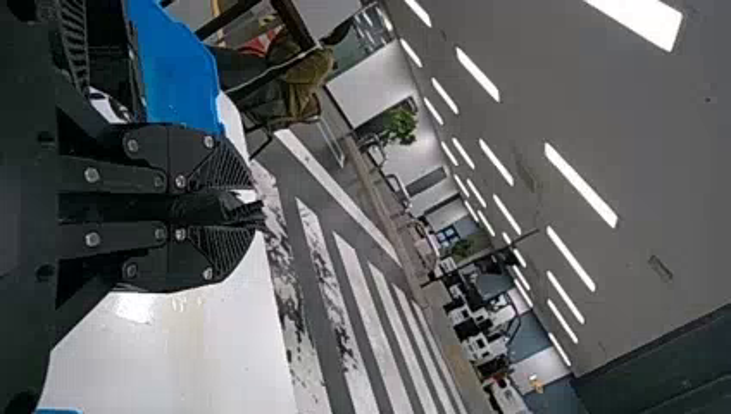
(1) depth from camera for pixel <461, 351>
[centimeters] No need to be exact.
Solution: ~741 cm.
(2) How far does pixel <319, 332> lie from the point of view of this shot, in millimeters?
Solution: ~2481 mm.
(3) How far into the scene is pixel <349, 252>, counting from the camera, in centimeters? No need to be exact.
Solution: ~417 cm.
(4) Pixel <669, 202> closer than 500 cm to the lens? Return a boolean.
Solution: True
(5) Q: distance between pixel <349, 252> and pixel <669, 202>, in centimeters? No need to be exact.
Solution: ~295 cm.
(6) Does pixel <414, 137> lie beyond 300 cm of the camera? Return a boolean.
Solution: True
